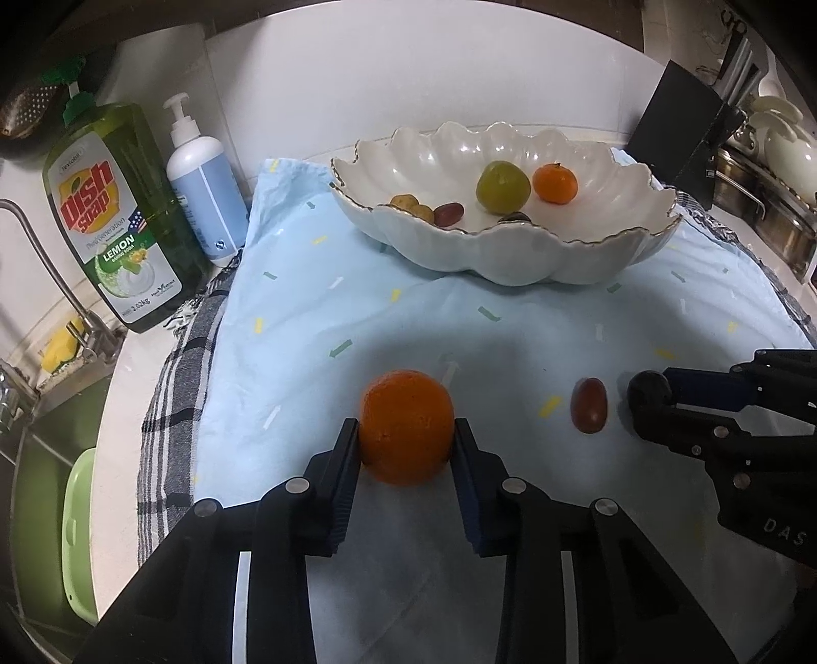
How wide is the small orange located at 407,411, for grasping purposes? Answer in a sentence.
I'd say 1.3 in.
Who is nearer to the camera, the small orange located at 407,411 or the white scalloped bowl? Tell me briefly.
The small orange.
